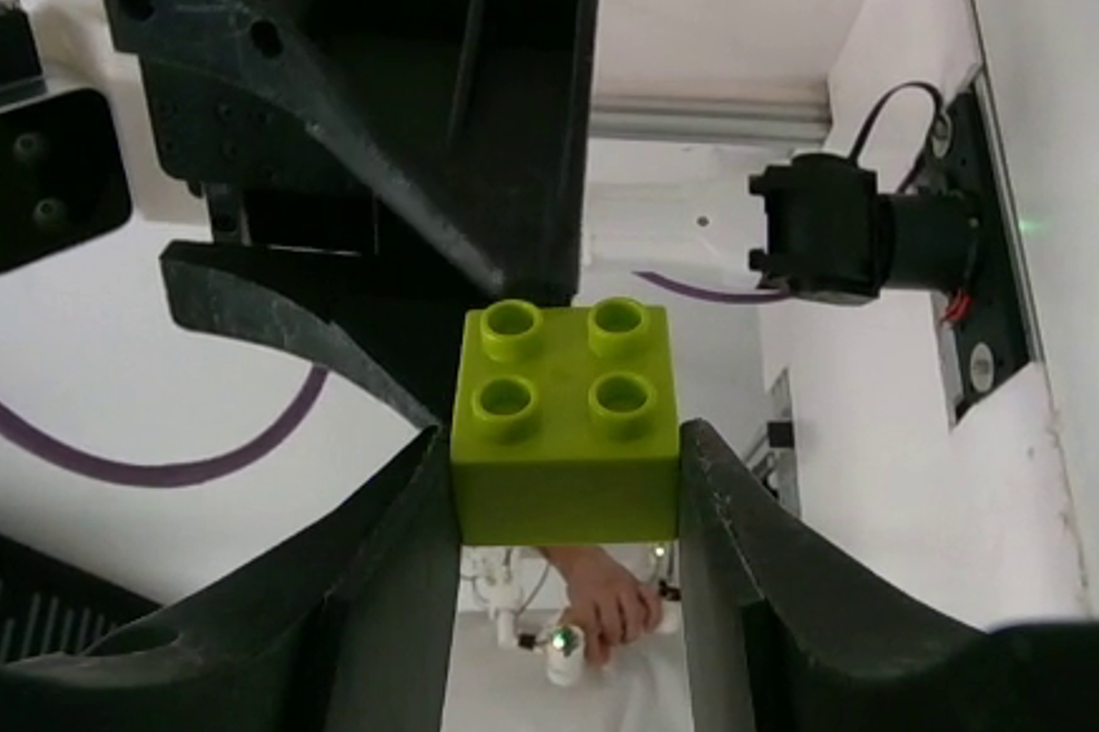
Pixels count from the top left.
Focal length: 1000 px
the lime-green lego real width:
32 millimetres
